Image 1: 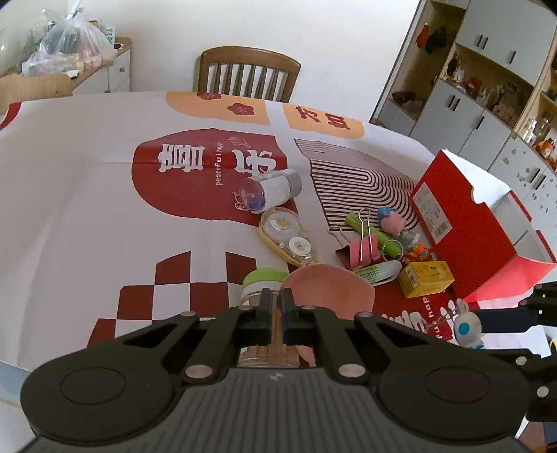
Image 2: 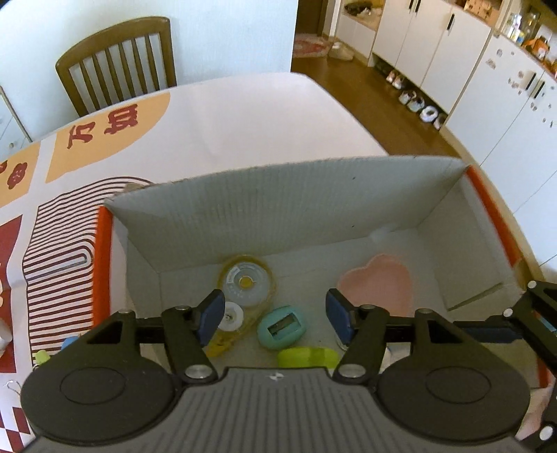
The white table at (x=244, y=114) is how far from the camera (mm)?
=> 336 mm.
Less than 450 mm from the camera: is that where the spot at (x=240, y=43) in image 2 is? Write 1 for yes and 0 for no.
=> 0
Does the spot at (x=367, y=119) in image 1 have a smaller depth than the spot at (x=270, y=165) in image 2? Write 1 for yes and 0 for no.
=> 0
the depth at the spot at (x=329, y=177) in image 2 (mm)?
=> 164 mm.
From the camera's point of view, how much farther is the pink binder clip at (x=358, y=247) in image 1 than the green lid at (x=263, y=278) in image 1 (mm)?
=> 74 mm.
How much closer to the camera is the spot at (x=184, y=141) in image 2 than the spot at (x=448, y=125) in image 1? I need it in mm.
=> 1595 mm.
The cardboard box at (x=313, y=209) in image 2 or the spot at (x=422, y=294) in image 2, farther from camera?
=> The spot at (x=422, y=294) in image 2.
